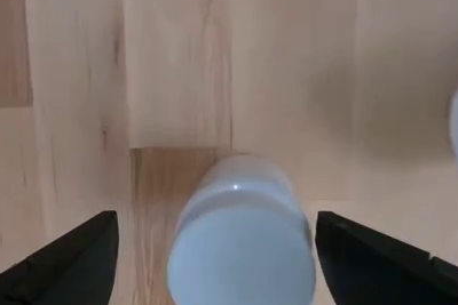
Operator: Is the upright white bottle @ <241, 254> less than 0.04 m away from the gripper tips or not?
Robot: Yes
